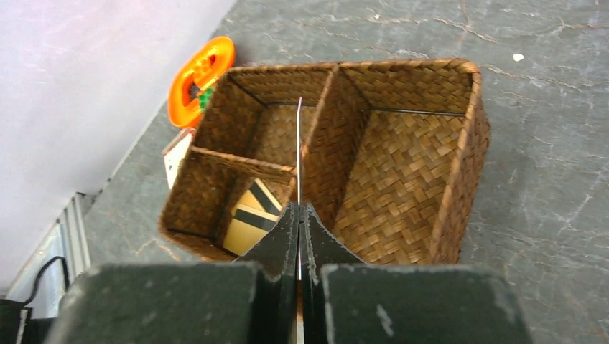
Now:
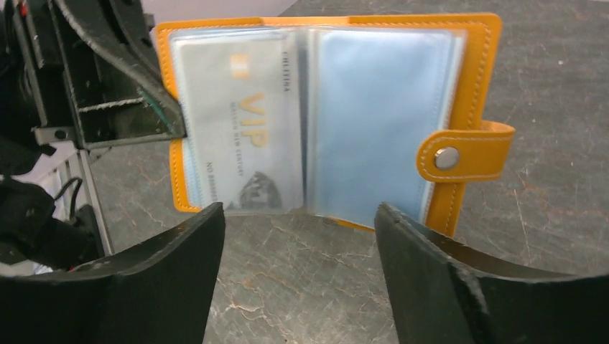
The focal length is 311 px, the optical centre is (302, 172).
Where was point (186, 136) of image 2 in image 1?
moved
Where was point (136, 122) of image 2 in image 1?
moved
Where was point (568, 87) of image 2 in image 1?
out of view
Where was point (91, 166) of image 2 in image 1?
[84, 219]
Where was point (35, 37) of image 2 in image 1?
out of view
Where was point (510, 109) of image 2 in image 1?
[591, 178]
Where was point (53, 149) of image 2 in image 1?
out of view
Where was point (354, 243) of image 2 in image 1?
out of view
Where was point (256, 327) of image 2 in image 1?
out of view
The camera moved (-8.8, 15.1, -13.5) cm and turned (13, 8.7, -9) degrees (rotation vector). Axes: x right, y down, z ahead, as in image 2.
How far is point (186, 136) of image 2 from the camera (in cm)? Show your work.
In image 1: it moved, so can't triangulate
Depth ≈ 16.1 cm
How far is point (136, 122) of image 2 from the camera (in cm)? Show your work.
In image 1: it moved, so can't triangulate
Depth ≈ 18.0 cm
